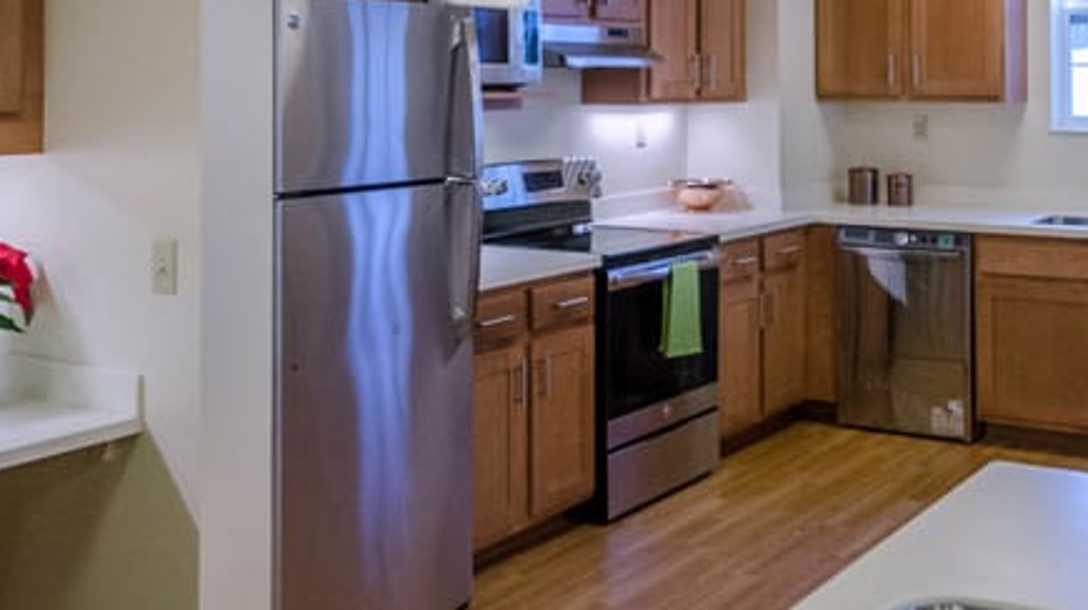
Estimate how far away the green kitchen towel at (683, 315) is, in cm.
516.8
